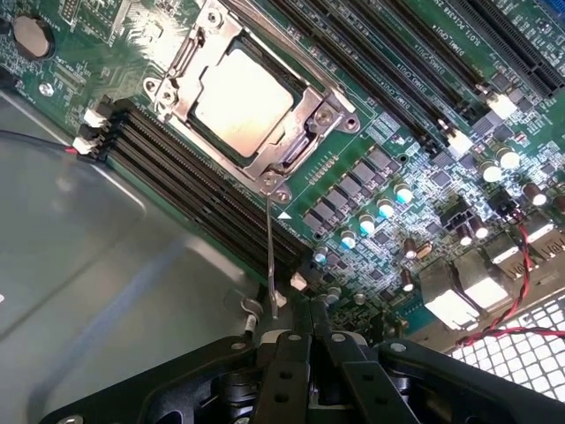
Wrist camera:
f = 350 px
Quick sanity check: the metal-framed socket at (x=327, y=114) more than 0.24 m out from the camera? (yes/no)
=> No
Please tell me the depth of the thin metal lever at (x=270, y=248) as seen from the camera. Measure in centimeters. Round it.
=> Roughly 22 cm
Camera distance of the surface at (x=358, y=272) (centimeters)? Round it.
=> Roughly 22 cm
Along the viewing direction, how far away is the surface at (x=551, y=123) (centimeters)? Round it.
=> Roughly 16 cm
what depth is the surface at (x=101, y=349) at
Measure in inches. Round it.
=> Roughly 6 in
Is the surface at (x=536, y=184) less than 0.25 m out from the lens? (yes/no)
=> Yes
